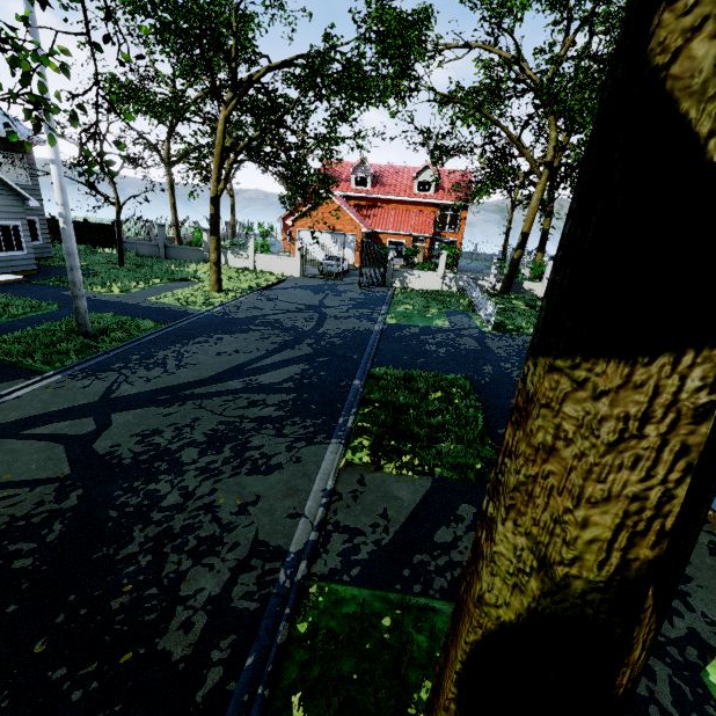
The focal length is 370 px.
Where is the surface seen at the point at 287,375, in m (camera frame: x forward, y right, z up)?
(9.70, -1.83, -0.46)

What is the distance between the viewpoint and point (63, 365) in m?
9.12

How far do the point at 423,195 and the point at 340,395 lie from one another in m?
31.2

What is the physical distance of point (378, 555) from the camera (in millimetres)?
4695

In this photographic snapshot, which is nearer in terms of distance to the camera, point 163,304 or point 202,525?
point 202,525

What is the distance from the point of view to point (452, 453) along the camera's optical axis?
6674 mm

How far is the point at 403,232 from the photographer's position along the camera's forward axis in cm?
3410

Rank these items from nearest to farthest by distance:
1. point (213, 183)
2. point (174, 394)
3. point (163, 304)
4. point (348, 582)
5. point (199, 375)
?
1. point (348, 582)
2. point (174, 394)
3. point (199, 375)
4. point (163, 304)
5. point (213, 183)

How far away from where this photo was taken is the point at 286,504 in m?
5.45

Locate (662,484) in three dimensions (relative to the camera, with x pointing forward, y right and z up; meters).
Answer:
(1.17, 0.95, -0.40)

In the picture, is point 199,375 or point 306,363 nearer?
point 199,375

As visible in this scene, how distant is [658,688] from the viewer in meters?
3.50

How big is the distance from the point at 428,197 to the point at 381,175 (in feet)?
19.7

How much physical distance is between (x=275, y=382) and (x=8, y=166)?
20598mm

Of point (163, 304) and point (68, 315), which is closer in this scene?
point (68, 315)

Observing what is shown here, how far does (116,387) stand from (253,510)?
17.0 ft

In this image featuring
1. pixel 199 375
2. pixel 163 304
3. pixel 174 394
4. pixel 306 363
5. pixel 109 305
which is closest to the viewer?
pixel 174 394

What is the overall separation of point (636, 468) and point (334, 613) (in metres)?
3.87

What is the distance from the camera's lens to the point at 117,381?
8543mm

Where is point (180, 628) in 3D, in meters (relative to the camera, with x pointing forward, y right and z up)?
(3.72, -1.78, -2.71)

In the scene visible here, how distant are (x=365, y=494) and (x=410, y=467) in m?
1.04

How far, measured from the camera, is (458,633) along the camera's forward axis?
1.74m

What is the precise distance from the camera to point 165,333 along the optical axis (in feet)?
39.7
